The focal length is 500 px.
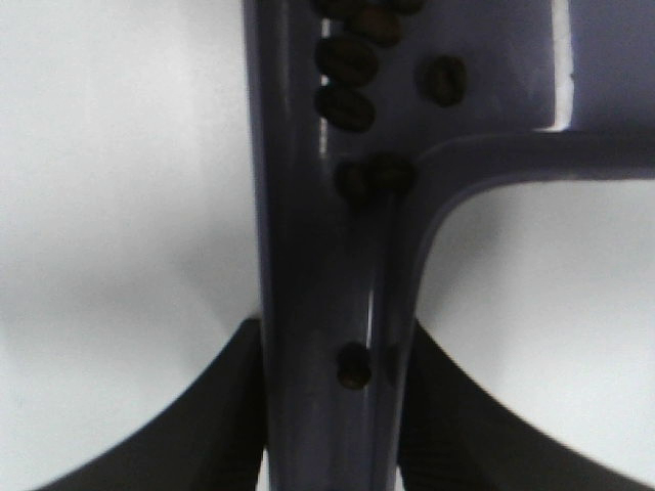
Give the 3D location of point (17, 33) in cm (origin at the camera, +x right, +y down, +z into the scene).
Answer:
(-5.6, -3.5, 9.3)

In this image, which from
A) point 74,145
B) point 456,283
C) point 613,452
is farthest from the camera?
point 613,452

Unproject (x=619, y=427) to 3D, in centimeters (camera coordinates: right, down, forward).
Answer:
(8.4, 5.8, 14.6)

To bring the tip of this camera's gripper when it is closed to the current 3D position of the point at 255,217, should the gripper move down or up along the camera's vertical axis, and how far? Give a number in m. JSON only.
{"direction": "up", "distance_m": 0.033}

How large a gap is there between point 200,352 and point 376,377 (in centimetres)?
4.5

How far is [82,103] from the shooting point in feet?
0.33

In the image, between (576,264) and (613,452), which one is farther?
(613,452)

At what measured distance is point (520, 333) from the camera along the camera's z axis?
0.13 metres

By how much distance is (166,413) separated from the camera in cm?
7.9

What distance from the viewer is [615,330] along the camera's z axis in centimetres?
13.1

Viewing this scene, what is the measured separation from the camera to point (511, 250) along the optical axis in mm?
119

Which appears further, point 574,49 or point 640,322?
point 640,322

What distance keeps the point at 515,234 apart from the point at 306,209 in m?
0.05

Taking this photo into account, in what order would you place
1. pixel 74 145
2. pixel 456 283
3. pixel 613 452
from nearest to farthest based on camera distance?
1. pixel 74 145
2. pixel 456 283
3. pixel 613 452

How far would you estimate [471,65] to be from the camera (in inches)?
4.35

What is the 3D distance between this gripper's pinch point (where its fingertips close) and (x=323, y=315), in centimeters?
1.0

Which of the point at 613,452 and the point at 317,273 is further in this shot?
the point at 613,452

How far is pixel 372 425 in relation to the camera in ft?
0.45

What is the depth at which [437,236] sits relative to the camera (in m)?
0.12

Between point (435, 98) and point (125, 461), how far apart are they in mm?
88

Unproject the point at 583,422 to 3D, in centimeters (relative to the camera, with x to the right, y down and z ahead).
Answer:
(7.3, 5.7, 14.4)

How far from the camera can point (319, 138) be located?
11.2cm

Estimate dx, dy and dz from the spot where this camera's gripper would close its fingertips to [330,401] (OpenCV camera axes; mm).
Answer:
(1, 16, 14)

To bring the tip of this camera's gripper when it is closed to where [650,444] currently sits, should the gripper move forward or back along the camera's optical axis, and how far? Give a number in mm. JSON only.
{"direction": "forward", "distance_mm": 29}
